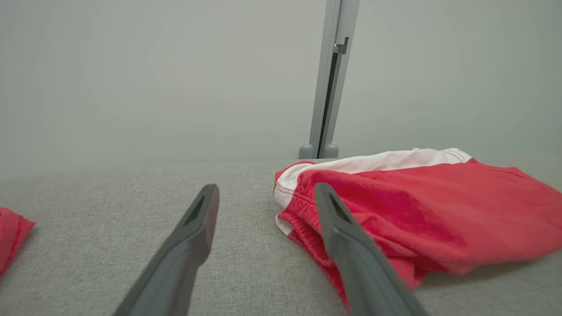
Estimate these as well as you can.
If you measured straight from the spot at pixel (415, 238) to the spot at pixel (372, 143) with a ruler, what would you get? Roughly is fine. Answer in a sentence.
The actual distance between the spot at pixel (415, 238) and the spot at pixel (372, 143) is close to 60 cm.
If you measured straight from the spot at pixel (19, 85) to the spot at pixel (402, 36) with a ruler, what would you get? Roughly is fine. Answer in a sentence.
The actual distance between the spot at pixel (19, 85) and the spot at pixel (402, 36) is close to 87 cm.
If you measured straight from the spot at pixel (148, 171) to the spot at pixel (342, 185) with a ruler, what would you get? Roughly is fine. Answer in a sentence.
The actual distance between the spot at pixel (148, 171) and the spot at pixel (342, 185) is close to 25 cm.
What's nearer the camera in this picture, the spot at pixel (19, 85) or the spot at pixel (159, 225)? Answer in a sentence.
Depth-wise, of the spot at pixel (19, 85) and the spot at pixel (159, 225), the nearer is the spot at pixel (159, 225).
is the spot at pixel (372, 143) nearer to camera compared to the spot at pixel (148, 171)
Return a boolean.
false
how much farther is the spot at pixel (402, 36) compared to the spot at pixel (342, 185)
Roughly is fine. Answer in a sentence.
Seen from the camera, the spot at pixel (402, 36) lies further off than the spot at pixel (342, 185) by about 38 cm.
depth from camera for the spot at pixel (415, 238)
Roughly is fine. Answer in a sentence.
The camera depth at the spot at pixel (415, 238) is 15 cm.
